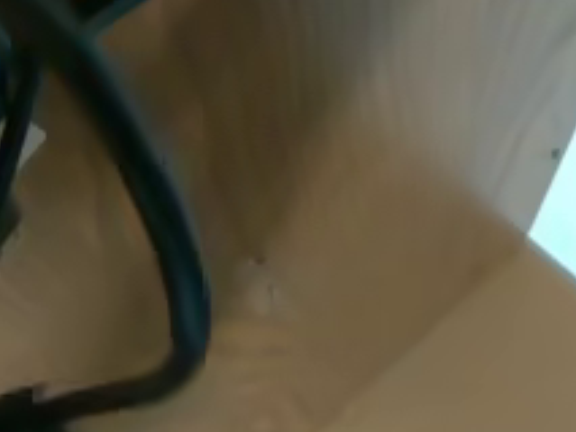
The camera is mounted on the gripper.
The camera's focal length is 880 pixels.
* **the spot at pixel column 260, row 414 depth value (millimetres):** 640
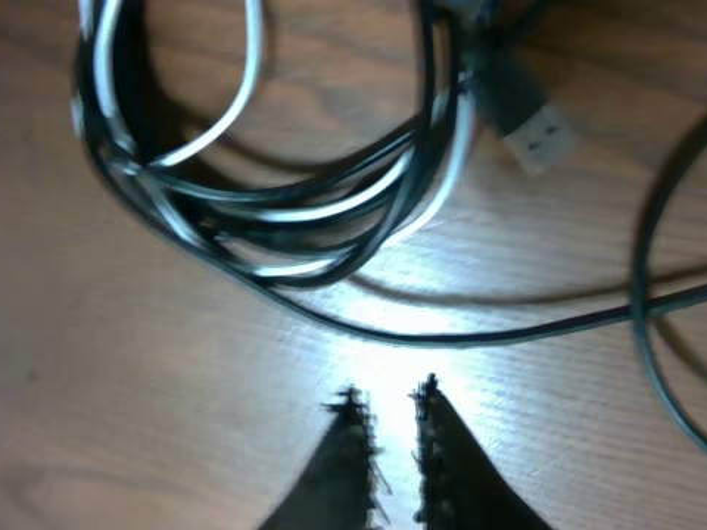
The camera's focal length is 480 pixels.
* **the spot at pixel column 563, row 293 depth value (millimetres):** 149
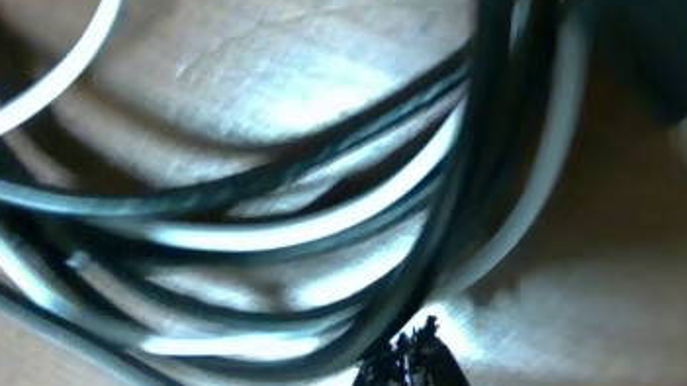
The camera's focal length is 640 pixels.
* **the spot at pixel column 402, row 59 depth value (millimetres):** 97
